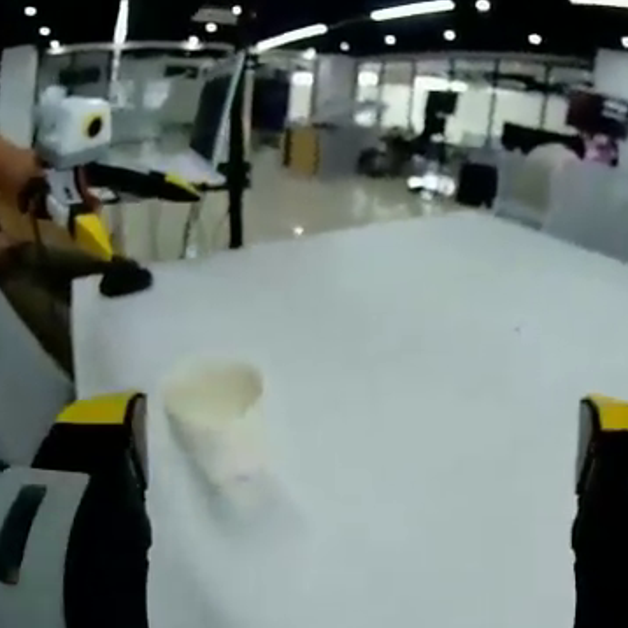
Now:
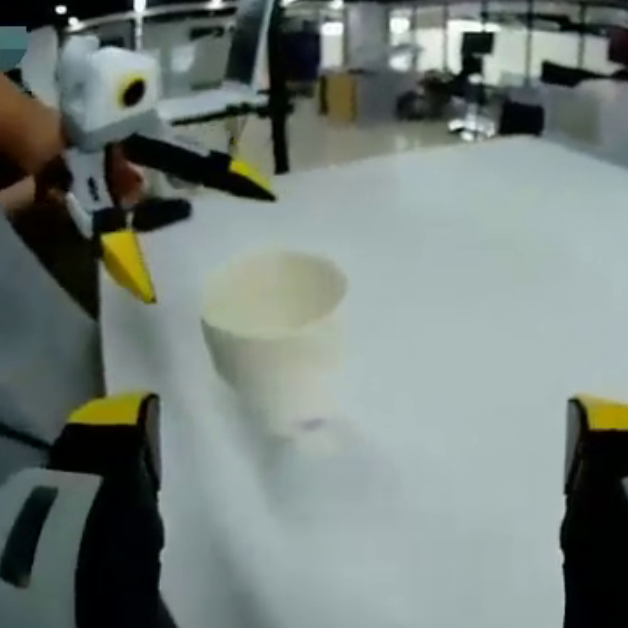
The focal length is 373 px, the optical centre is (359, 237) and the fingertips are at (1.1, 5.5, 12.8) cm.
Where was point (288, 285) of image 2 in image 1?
[229, 379]
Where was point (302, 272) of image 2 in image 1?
[239, 378]
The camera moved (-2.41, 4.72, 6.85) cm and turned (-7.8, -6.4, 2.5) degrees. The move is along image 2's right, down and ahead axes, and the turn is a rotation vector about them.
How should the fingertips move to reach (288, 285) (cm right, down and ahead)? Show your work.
Match in image 1: (229, 379)
Lens distortion: too large to triangulate
Depth by eye ≈ 18.4 cm
Right of the camera = (x − centre x) × depth ÷ focal length = (288 − 359) × 18.4 ÷ 373 = -3.5 cm
Down from the camera = (y − centre y) × depth ÷ focal length = (285 − 237) × 18.4 ÷ 373 = 2.4 cm
Offset = (right, down, depth) − fingertips = (-3.5, 2.4, 18.4) − (1.1, 5.5, 12.8) = (-4.6, -3.1, 5.6) cm
Would closing now pinch that exact spot? no
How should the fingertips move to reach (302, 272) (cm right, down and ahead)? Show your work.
Match in image 1: (239, 378)
Lens distortion: too large to triangulate
Depth by eye ≈ 18.3 cm
Right of the camera = (x − centre x) × depth ÷ focal length = (302 − 359) × 18.3 ÷ 373 = -2.8 cm
Down from the camera = (y − centre y) × depth ÷ focal length = (272 − 237) × 18.3 ÷ 373 = 1.7 cm
Offset = (right, down, depth) − fingertips = (-2.8, 1.7, 18.3) − (1.1, 5.5, 12.8) = (-3.9, -3.8, 5.5) cm
Would closing now pinch that exact spot? no
